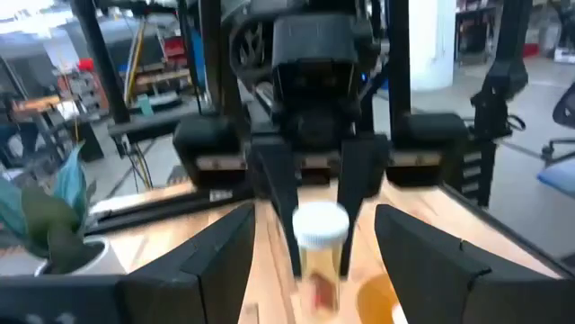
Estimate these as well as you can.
* **fingers to the stray bottle forward along the gripper's pointing direction:** 2 centimeters
* **TCP vertical move in camera frame for the stray bottle:** down
